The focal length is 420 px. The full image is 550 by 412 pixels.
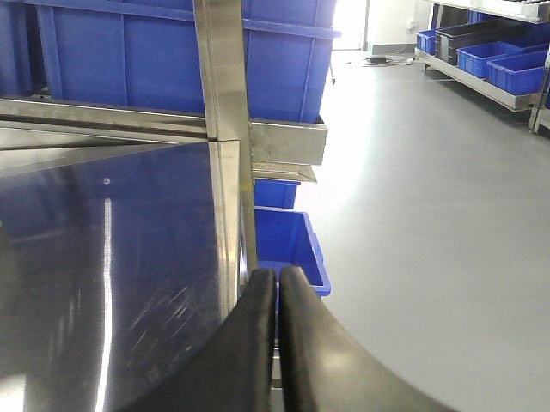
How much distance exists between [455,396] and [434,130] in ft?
6.929

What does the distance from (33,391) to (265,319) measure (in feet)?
0.823

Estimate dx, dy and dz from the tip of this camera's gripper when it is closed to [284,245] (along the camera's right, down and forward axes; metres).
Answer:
(0.029, 0.132, 1.164)

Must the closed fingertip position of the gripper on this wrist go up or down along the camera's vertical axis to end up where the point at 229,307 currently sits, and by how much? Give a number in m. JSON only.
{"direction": "down", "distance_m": 0.059}

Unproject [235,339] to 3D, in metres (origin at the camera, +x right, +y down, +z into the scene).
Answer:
(-0.008, 0.028, 0.080)

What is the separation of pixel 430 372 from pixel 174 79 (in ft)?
3.460

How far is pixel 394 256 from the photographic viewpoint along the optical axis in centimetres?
170.0

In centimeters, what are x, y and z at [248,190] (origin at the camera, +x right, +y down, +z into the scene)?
(-4.2, -0.3, 68.1)

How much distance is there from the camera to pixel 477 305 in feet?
4.745

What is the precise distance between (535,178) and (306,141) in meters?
2.052

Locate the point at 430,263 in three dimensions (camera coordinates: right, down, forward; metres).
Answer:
(0.600, 0.277, 1.651)

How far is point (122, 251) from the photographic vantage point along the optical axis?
1.301 ft

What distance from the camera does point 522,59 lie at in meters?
3.046

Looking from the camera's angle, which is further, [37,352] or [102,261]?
[102,261]

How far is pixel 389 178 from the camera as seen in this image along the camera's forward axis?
230.5cm

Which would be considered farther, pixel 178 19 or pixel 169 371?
pixel 178 19

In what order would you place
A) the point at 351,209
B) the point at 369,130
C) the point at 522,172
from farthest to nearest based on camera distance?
the point at 369,130 > the point at 522,172 > the point at 351,209

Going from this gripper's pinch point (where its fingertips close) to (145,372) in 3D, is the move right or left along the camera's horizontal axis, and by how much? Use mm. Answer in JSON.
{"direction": "left", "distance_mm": 84}

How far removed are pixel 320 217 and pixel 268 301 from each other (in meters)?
1.889

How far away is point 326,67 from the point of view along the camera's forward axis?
71.6 cm

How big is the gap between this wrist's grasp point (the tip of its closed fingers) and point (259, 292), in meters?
0.022

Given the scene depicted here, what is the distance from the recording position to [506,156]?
253.3 centimetres

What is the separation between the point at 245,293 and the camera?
9.7 cm

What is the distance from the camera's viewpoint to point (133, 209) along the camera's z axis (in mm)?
464

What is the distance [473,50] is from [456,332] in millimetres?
2910

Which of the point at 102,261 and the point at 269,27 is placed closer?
the point at 102,261

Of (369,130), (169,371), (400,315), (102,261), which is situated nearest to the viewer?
(169,371)
